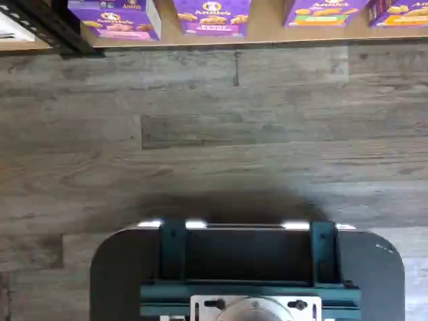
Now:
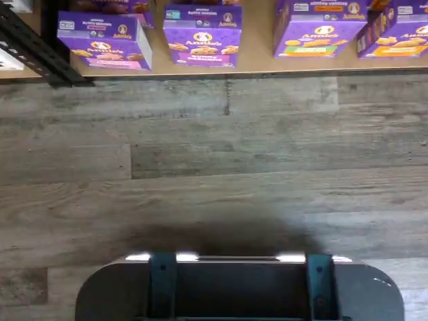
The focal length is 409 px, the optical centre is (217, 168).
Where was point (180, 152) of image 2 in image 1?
[190, 123]
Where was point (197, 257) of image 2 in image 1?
[206, 224]
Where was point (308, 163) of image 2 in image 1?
[316, 134]
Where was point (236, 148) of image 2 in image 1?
[245, 120]
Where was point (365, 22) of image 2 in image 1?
out of view
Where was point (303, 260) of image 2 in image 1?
[307, 227]
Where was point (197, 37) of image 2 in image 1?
[207, 6]
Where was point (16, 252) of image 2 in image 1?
[33, 219]
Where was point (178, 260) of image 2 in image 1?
[187, 227]
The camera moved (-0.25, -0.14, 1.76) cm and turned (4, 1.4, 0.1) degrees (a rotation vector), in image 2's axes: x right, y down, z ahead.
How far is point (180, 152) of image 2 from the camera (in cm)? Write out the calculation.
Match in image 1: (190, 123)
Lens distortion: small
Corrected for the turn = (190, 123) rotated by (-4, -1.4, -0.1) degrees = (180, 152)
Disparity in x = 180 - 180 = 0 px, too small to triangulate
Depth by eye ≈ 98.0 cm
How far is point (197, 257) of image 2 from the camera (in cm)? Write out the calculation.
Match in image 1: (206, 224)
Lens distortion: small
Corrected for the turn = (206, 224) rotated by (-4, -1.4, -0.1) degrees = (196, 254)
Disparity in y = 254 - 257 = -3 px, too small to triangulate
Depth by eye ≈ 68.3 cm
